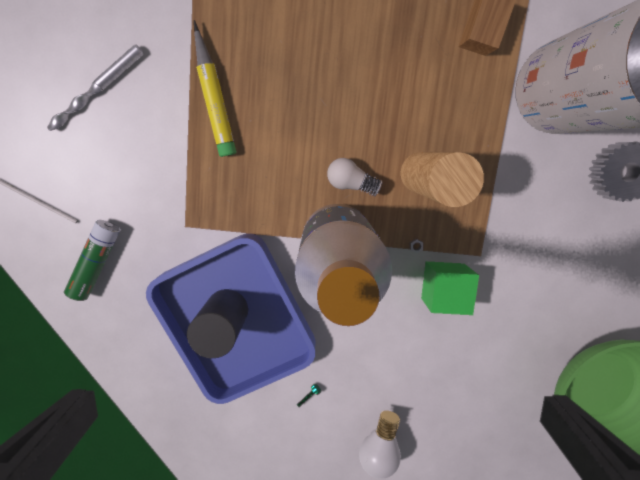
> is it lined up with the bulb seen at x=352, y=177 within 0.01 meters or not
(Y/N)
N
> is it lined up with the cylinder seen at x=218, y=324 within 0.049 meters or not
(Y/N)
N
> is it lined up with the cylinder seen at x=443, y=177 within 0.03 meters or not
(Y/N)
N
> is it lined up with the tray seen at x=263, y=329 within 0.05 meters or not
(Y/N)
N
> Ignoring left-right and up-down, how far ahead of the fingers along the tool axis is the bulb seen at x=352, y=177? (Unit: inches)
8.5
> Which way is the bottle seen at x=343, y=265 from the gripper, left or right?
right
